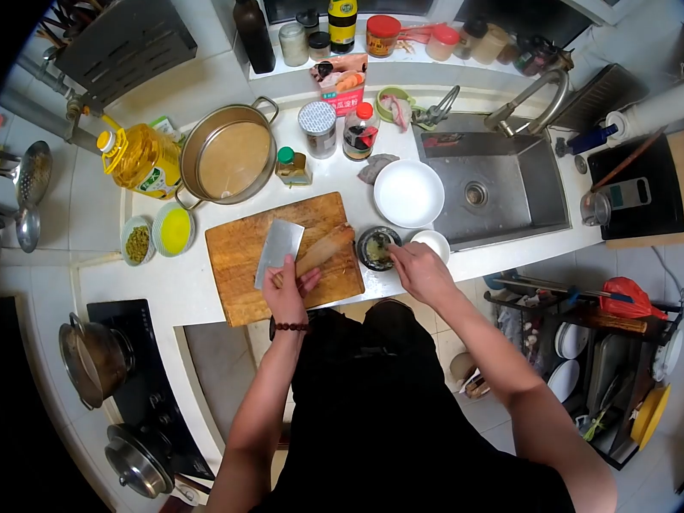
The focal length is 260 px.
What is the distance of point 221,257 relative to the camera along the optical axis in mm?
664

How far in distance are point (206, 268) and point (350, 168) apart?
19.73 inches

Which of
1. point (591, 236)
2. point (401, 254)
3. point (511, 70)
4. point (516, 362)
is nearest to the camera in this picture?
point (516, 362)

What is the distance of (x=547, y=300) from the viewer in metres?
1.08

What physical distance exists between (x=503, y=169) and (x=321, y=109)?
0.84 m

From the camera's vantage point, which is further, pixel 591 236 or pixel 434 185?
pixel 591 236

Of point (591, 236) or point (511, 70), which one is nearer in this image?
point (511, 70)

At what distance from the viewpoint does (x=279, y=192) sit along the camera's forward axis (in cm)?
70.1

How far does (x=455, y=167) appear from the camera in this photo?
2.972 feet

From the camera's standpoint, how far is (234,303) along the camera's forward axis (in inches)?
26.25

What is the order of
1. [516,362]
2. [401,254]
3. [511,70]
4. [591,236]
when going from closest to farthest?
[516,362] < [401,254] < [511,70] < [591,236]

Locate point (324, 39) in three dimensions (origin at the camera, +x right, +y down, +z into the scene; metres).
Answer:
(-0.059, -0.517, 0.471)

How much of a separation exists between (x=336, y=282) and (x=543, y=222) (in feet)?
3.07

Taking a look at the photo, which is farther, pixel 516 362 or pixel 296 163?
pixel 296 163

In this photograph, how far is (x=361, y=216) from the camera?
27.15 inches

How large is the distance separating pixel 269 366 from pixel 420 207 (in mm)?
503

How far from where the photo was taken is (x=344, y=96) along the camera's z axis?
0.60m

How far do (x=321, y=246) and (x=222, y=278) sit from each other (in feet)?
1.19

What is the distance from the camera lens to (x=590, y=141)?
571 millimetres

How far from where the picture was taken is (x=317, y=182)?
70.3 centimetres

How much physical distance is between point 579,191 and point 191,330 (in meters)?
1.56

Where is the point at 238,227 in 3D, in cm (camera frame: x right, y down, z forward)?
(-27.9, -7.6, 66.3)

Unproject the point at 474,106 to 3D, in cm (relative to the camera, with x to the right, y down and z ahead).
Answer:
(43.2, -50.4, 69.2)
